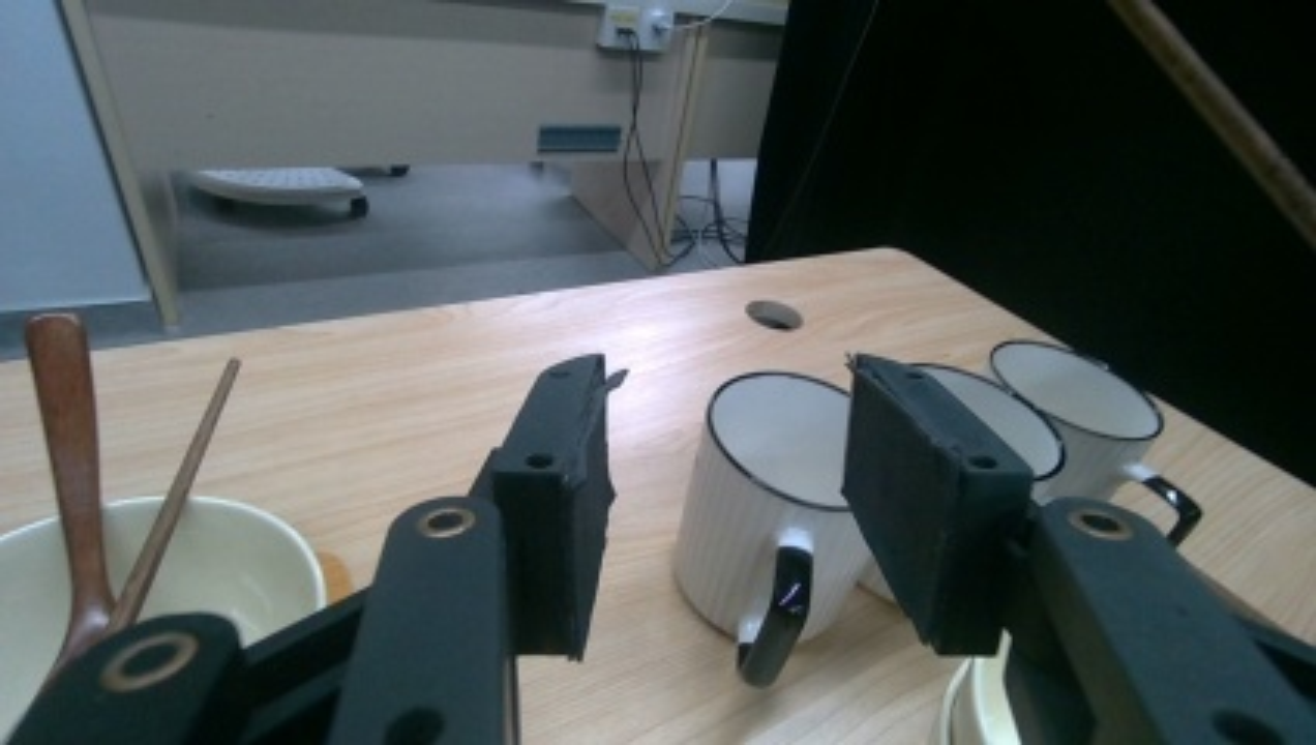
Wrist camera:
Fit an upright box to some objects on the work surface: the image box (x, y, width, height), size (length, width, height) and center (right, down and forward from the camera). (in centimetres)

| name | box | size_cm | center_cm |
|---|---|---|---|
| white mug | [674, 372, 198, 314] | [12.4, 7.3, 9.4] | [4.6, 7.4, 29.3] |

